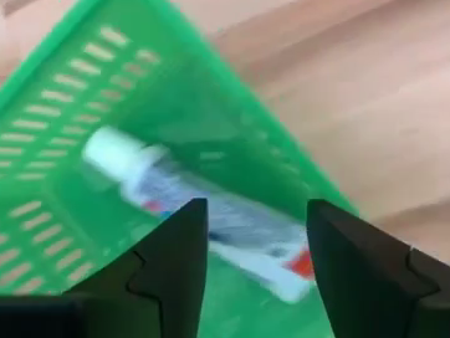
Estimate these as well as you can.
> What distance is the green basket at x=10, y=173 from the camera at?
15.9 cm.
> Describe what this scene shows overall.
A green plastic basket with slotted holes sits on a light wood-grain surface. Inside it is a whitish tube with a white cap and some red and bluish markings, with another white item partly visible beneath it. Two black gripper fingers reach in from the bottom of the view.
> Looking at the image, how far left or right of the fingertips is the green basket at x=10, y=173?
9.5 cm to the left.
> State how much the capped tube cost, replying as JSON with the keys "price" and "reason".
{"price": null, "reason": "The photo doesn't show what the tube cost, so it can't be told."}
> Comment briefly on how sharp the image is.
Rather blurry and low in detail.
